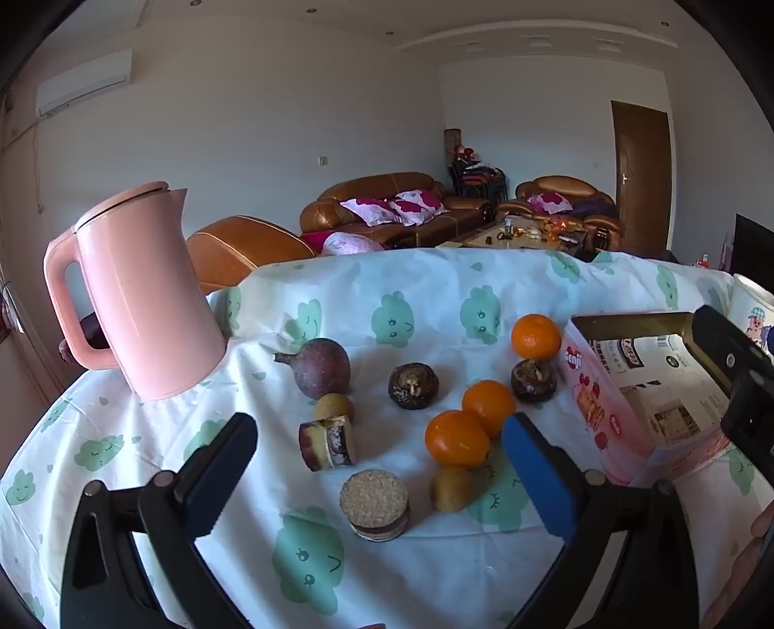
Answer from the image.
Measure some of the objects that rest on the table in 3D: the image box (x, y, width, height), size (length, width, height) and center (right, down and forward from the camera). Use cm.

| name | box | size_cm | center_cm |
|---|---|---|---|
| sugarcane piece | [298, 415, 59, 57] | [3.2, 2.5, 2.9] | [-3.5, 8.2, 16.7] |
| dark dried mushroom | [388, 363, 51, 47] | [3.7, 3.0, 2.2] | [2.0, 5.5, 21.6] |

